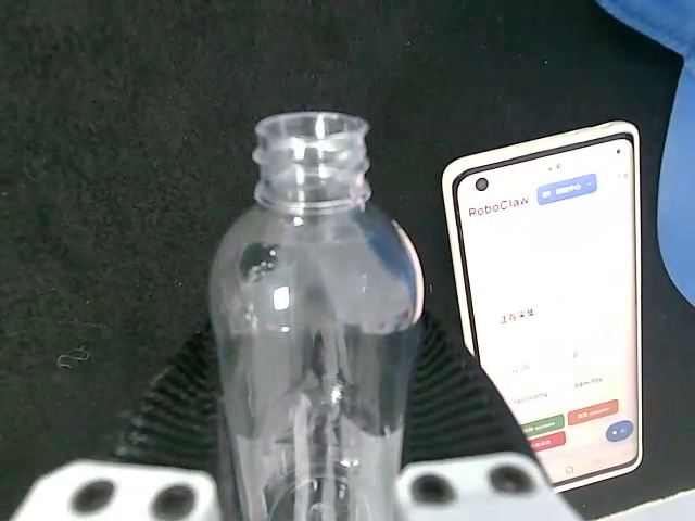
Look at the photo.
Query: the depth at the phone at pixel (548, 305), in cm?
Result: 20.4
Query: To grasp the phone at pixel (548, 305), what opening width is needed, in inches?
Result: 3.1
